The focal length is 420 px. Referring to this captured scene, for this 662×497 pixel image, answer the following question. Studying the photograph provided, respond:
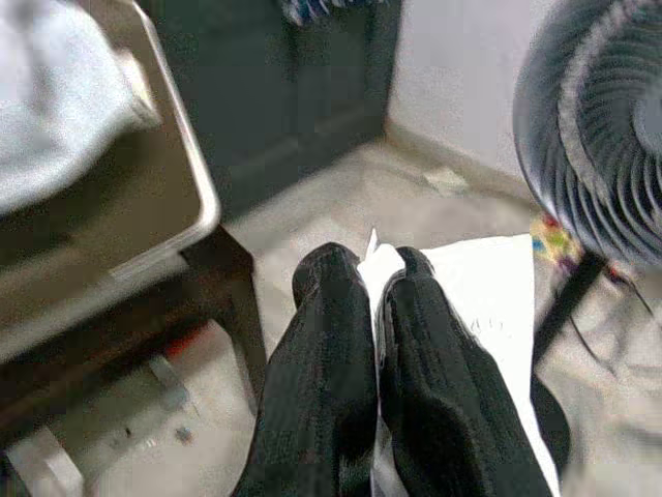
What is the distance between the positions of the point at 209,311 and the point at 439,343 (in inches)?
18.43

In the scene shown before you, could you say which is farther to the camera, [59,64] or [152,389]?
[152,389]

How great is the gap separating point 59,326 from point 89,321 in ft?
0.098

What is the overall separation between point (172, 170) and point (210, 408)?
59.3cm

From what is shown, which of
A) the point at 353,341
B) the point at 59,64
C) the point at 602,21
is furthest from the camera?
the point at 602,21

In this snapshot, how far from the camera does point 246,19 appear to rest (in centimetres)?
87.6

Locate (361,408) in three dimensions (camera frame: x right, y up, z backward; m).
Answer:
(0.004, -0.023, -0.061)

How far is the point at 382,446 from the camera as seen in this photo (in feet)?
0.241

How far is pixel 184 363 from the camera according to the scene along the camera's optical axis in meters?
0.869

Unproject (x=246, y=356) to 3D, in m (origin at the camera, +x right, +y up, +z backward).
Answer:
(-0.131, -0.171, -0.650)

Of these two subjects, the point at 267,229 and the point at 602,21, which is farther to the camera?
the point at 267,229

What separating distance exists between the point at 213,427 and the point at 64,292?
538 millimetres

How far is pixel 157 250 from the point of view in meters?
0.390

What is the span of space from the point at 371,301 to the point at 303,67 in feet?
3.473

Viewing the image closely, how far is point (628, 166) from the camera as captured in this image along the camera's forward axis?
342mm

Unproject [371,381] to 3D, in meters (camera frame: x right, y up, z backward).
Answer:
(0.006, -0.020, -0.063)

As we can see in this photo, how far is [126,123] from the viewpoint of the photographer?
31.3 centimetres

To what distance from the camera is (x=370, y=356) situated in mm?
66

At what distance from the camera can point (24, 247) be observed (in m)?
0.307

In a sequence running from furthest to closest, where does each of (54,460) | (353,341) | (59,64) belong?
1. (54,460)
2. (59,64)
3. (353,341)

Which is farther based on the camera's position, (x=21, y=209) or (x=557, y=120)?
(x=557, y=120)

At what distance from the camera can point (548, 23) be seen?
1.102 feet
